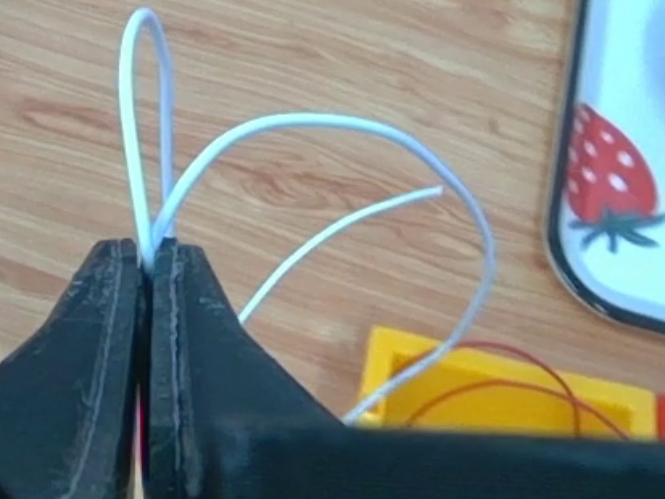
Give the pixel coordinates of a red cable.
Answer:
(503, 348)

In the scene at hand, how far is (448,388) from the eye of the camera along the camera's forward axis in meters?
0.47

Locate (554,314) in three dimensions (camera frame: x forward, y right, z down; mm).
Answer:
(561, 109, 31)

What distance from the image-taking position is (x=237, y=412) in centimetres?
8.8

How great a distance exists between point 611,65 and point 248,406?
577 mm

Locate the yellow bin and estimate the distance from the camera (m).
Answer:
(395, 350), 0.451 m

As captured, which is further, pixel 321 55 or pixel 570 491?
pixel 321 55

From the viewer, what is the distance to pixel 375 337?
45.2 cm

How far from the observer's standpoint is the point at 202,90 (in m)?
0.58

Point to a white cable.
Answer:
(332, 121)

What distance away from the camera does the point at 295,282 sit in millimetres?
542

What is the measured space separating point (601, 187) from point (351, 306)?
156 mm

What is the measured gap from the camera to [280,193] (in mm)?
562

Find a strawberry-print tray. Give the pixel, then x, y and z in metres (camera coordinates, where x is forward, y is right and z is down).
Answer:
(611, 55), at (0.633, 0.158, -0.114)

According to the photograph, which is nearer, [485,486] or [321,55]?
[485,486]

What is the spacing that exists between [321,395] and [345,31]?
220mm

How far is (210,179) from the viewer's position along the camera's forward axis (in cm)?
55.7

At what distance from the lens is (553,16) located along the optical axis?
644mm

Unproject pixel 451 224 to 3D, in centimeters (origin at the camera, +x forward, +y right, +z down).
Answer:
(57.2, 6.0, -1.5)

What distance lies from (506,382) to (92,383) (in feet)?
1.24

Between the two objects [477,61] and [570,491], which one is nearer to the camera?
[570,491]
